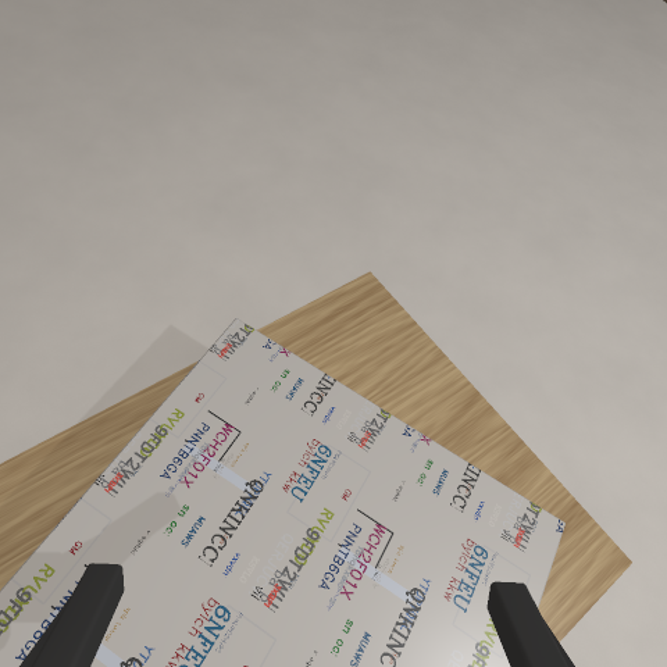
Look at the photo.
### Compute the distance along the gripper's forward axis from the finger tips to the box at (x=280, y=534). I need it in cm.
11.3 cm

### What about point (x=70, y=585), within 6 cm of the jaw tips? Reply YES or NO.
NO

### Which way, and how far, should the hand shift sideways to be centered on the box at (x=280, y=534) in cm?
1.2 cm to the left

